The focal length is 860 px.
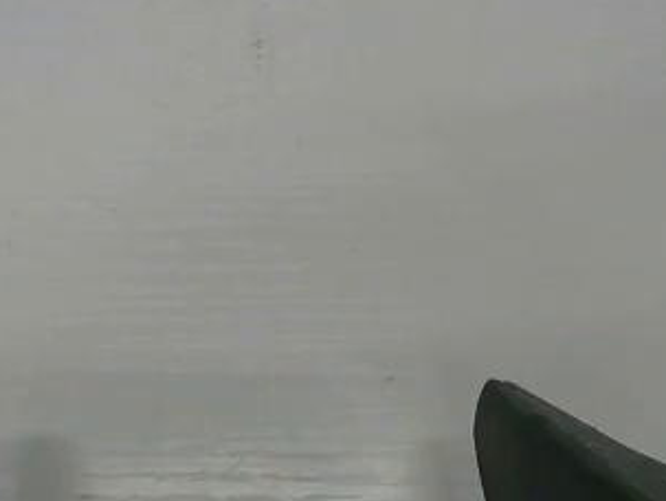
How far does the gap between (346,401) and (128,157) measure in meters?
0.078

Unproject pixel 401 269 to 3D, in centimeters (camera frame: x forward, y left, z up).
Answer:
(19.7, -1.5, -0.4)

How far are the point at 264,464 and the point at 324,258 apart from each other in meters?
0.049

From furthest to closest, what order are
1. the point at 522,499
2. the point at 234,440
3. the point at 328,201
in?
1. the point at 328,201
2. the point at 234,440
3. the point at 522,499

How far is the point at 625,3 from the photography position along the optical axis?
23.0cm

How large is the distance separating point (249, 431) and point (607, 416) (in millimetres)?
76

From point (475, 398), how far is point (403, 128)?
0.068 metres

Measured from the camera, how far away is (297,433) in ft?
0.593

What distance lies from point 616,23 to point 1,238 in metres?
0.161

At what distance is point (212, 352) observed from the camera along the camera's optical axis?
0.187 meters

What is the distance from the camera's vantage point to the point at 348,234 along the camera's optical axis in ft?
0.656

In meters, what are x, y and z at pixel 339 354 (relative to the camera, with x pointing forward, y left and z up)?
(0.188, -0.001, -0.023)

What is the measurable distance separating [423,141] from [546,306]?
49 mm

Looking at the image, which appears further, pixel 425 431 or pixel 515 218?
pixel 515 218

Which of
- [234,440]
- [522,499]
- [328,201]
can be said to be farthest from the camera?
[328,201]

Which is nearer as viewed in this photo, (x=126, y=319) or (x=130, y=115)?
(x=126, y=319)

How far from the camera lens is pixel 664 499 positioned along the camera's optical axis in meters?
0.094

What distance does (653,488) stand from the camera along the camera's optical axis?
3.81 inches

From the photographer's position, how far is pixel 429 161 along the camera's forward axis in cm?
20.9

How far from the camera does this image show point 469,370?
7.42 inches

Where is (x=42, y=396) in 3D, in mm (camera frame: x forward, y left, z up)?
(181, 63, -32)

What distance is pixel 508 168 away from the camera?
209mm
